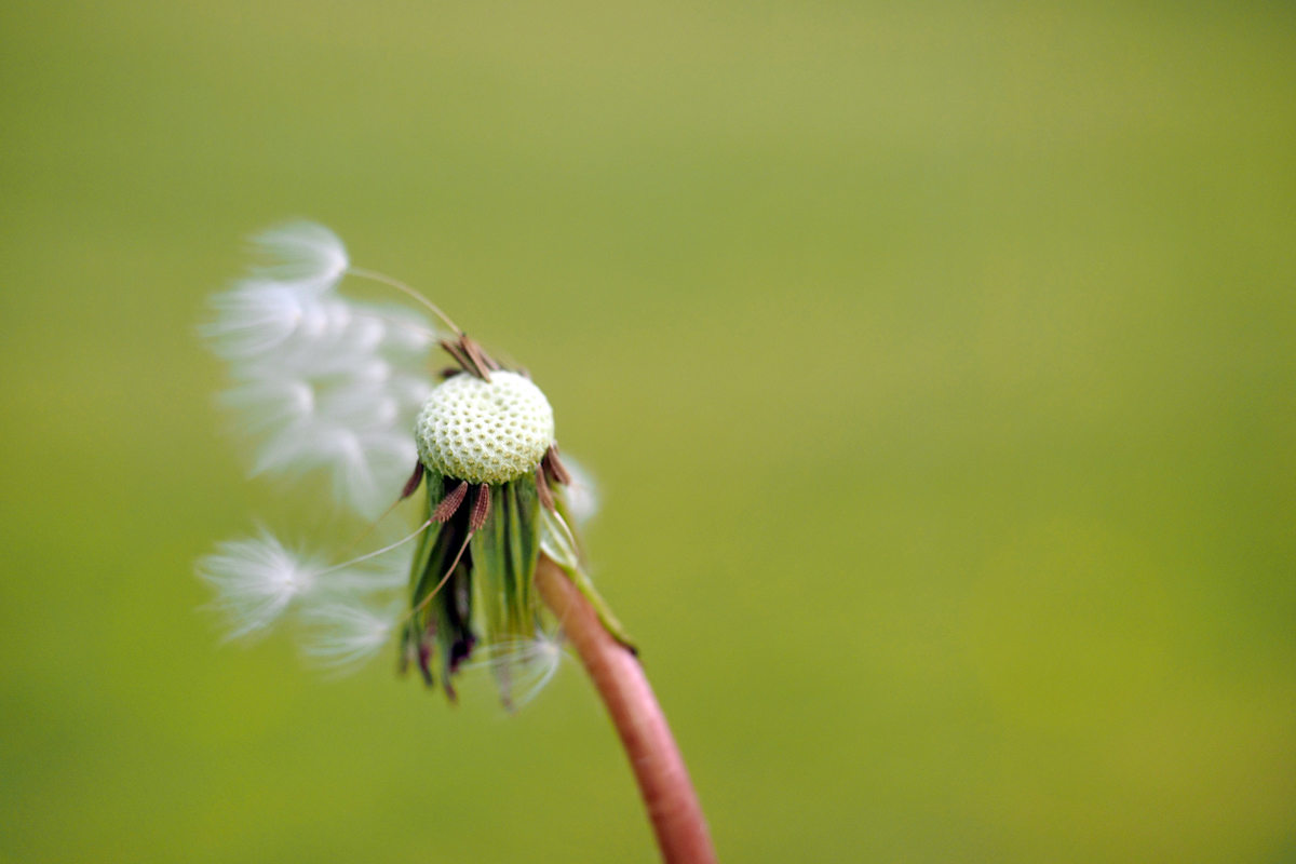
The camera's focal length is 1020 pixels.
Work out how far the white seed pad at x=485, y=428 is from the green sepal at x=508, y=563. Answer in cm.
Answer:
approx. 1.0 cm
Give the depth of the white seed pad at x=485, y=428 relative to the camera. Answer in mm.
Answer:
approx. 63 mm
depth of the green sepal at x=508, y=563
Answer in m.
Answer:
approx. 0.068 m
